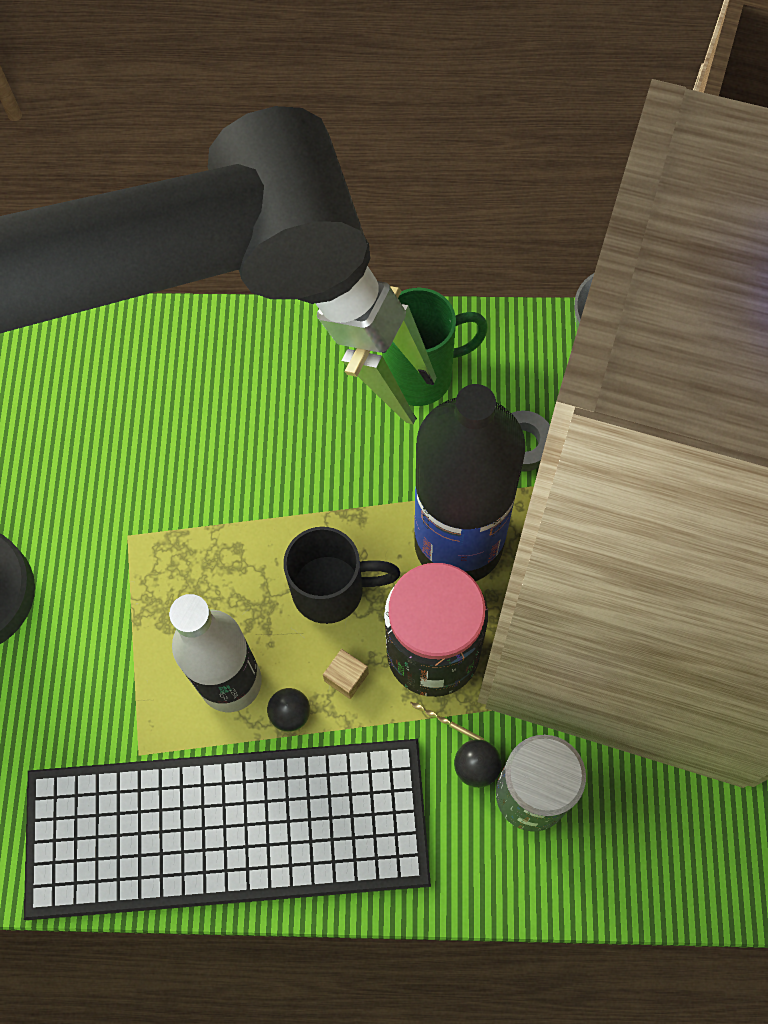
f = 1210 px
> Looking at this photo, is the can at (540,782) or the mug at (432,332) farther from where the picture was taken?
The mug.
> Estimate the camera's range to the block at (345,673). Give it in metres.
About 1.114m.
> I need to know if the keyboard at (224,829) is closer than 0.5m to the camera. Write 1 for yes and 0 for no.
0
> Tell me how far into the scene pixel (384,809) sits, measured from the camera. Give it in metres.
About 1.082m.
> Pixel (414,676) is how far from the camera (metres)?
About 1.070m.
